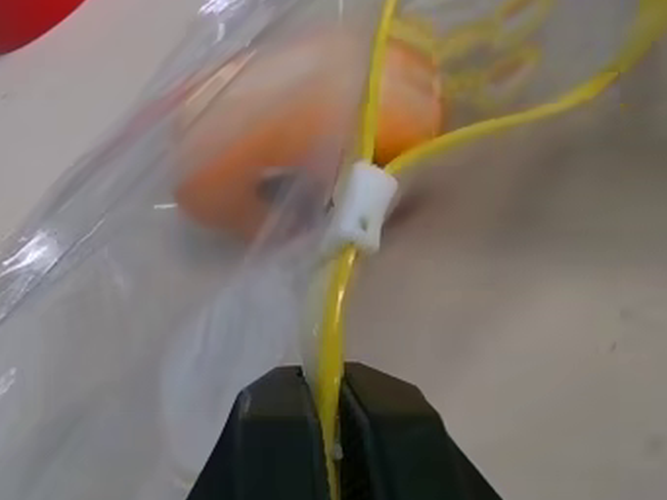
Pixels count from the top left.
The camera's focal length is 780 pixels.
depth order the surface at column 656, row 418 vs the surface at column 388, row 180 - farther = the surface at column 656, row 418
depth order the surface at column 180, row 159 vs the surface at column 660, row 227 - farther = the surface at column 180, row 159
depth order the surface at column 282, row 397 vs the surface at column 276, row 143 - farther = the surface at column 276, row 143
